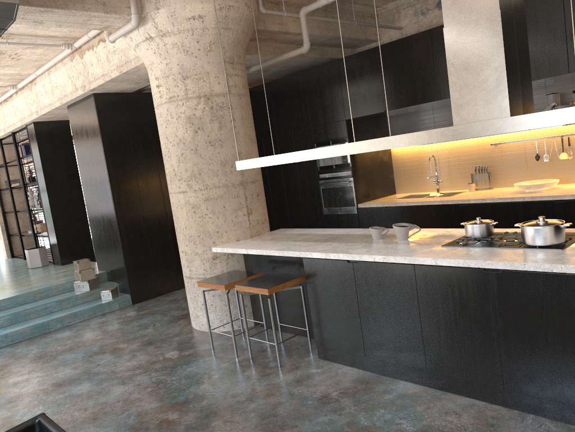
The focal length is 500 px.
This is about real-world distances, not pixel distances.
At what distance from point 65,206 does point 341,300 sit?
6.74 meters

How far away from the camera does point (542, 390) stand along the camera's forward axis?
293 centimetres

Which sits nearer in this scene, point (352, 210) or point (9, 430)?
point (9, 430)

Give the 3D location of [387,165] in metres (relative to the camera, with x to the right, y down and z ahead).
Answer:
(1.56, -0.79, 7.77)

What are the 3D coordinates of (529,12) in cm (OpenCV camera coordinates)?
(249, -209, 512)

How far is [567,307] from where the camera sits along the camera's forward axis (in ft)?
9.01

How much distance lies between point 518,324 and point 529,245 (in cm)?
53

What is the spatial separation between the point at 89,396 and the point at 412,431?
8.99 feet

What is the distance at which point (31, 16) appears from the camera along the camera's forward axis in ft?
14.6

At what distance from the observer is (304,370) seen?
13.5ft

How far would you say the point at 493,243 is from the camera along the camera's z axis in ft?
11.4

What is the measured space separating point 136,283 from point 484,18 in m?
5.80

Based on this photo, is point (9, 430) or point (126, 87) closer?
point (9, 430)

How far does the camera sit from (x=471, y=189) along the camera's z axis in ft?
22.0

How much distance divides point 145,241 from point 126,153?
4.28ft

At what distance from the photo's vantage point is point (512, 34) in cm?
311

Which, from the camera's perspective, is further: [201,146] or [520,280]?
[201,146]

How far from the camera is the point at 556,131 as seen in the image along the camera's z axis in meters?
6.08

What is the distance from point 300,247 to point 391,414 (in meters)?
1.67

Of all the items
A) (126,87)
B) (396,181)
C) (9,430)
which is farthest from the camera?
(396,181)

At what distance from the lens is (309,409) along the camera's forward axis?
11.4ft

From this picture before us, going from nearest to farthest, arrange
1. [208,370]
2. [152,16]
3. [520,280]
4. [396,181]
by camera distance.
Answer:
[520,280], [208,370], [152,16], [396,181]

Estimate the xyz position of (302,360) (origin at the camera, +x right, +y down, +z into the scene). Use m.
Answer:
(0.13, 1.25, 4.33)
